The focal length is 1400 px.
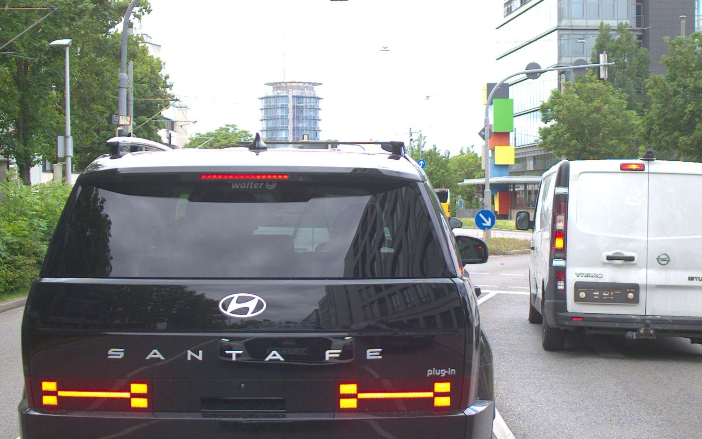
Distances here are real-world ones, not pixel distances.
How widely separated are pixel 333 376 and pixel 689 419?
5570 millimetres

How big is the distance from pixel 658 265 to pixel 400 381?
345 inches

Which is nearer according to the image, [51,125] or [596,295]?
[596,295]

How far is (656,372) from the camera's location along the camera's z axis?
498 inches

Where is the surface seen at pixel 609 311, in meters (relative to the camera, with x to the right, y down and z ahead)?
(2.46, 0.87, 13.33)

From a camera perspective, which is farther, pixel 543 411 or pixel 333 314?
pixel 543 411

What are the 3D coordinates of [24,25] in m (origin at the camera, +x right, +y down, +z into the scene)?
(-10.33, -6.10, 44.28)

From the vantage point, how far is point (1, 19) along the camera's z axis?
45441mm

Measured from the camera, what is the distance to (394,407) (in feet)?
16.3

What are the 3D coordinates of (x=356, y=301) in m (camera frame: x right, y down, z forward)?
(0.02, 0.28, 4.85)

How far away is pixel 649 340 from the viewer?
43.4 feet

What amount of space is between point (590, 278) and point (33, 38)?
33.0 metres

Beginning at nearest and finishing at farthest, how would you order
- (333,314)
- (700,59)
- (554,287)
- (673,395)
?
(333,314) → (673,395) → (554,287) → (700,59)

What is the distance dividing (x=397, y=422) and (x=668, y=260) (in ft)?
29.2

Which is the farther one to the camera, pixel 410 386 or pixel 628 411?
pixel 628 411

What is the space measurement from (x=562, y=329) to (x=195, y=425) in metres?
9.21

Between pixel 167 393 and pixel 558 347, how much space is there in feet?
30.9

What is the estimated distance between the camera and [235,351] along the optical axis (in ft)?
15.5

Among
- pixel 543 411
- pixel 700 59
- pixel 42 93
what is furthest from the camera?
pixel 700 59

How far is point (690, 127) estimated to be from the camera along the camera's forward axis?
66.2 m

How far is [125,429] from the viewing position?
16.2ft

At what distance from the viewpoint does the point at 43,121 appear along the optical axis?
5156 centimetres

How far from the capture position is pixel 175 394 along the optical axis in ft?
15.9
